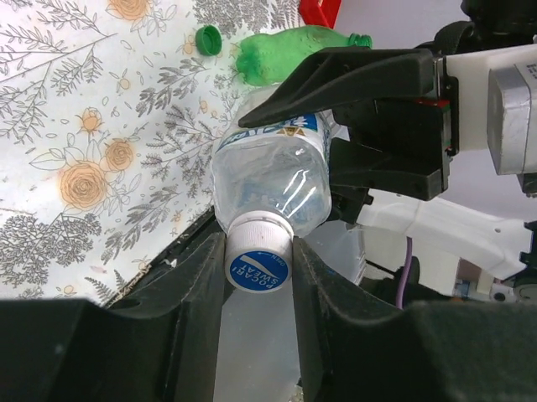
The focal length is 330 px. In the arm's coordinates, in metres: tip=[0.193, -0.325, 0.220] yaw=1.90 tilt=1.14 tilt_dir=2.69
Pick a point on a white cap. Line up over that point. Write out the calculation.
White cap: at (260, 236)
Going straight down, the gripper lands at: (49, 201)
Gap right in the image ≈ -0.011 m, ignoring height (the point only appears right of the landing spot because of the viewpoint)
Gap up in the image ≈ 0.007 m, ignoring height (the point only appears below the landing spot because of the viewpoint)
Image right, in the arm's axes = (cos(yaw), sin(yaw)) = (cos(1.90), sin(1.90)) = (-0.323, 0.946)
Image up, in the arm's axes = (-sin(yaw), cos(yaw)) = (-0.946, -0.323)
Move = gap right * image right + gap up * image up = -0.011 * (-0.323, 0.946) + 0.007 * (-0.946, -0.323) = (-0.003, -0.013) m
Target = tip + move = (0.193, -0.325) + (-0.003, -0.013) = (0.190, -0.338) m
Length of the move = sqrt((-0.003)^2 + (-0.013)^2) = 0.013 m
Lined up to begin with (within 0.02 m)? 0.013 < 0.02, so yes
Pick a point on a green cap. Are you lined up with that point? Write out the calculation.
Green cap: at (207, 37)
Going straight down, the gripper lands at: (49, 201)
Gap right in the image ≈ 0.171 m
Gap up in the image ≈ 0.163 m
Image right, in the arm's axes = (cos(yaw), sin(yaw)) = (cos(1.90), sin(1.90)) = (-0.323, 0.946)
Image up, in the arm's axes = (-sin(yaw), cos(yaw)) = (-0.946, -0.323)
Move = gap right * image right + gap up * image up = 0.171 * (-0.323, 0.946) + 0.163 * (-0.946, -0.323) = (-0.209, 0.109) m
Target = tip + move = (0.193, -0.325) + (-0.209, 0.109) = (-0.016, -0.216) m
Length of the move = sqrt((-0.209)^2 + 0.109^2) = 0.236 m
Lined up (within 0.02 m)? 0.236 >= 0.02, so no
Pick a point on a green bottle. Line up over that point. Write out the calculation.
Green bottle: at (269, 58)
Going straight down, the gripper lands at: (49, 201)
Gap right in the image ≈ 0.224 m
Gap up in the image ≈ 0.145 m
Image right, in the arm's axes = (cos(yaw), sin(yaw)) = (cos(1.90), sin(1.90)) = (-0.323, 0.946)
Image up, in the arm's axes = (-sin(yaw), cos(yaw)) = (-0.946, -0.323)
Move = gap right * image right + gap up * image up = 0.224 * (-0.323, 0.946) + 0.145 * (-0.946, -0.323) = (-0.210, 0.165) m
Target = tip + move = (0.193, -0.325) + (-0.210, 0.165) = (-0.017, -0.160) m
Length of the move = sqrt((-0.210)^2 + 0.165^2) = 0.267 m
Lined up to begin with (within 0.02 m)? 0.267 >= 0.02, so no
